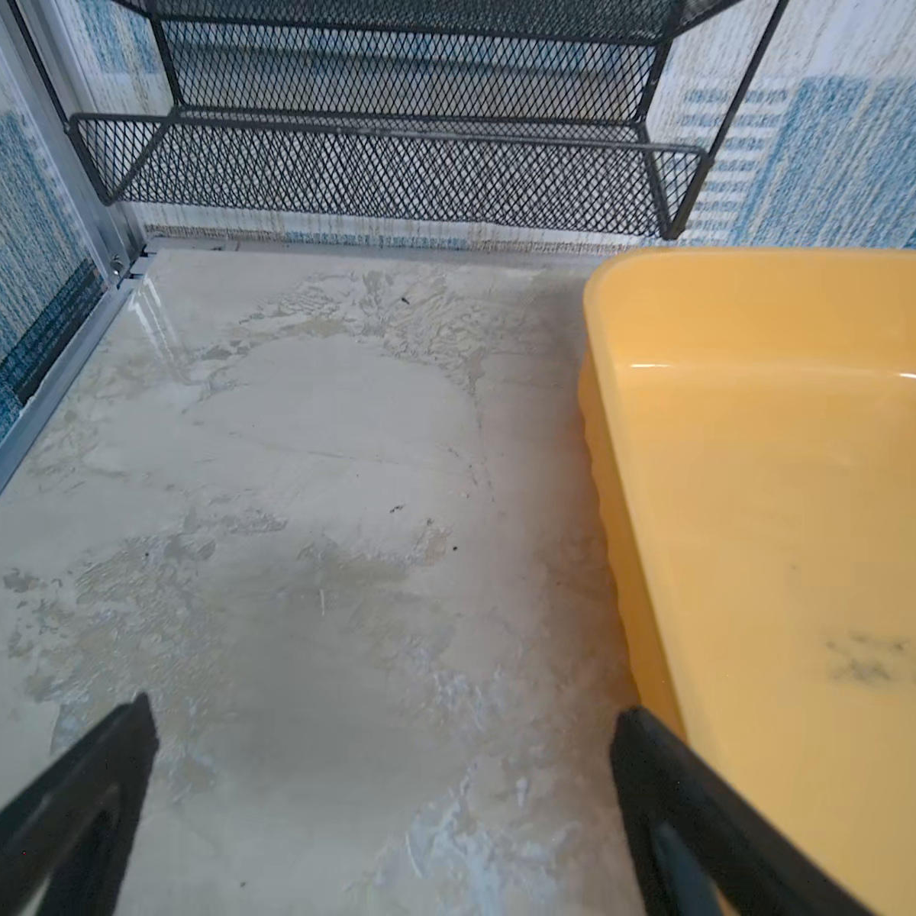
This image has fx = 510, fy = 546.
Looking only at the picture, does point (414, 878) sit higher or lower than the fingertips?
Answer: Lower.
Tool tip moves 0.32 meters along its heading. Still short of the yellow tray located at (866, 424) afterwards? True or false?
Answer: False.
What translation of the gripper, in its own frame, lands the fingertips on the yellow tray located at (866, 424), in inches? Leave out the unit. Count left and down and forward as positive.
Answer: -10.3, 1.1, 7.6
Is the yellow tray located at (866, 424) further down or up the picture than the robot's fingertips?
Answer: Up.
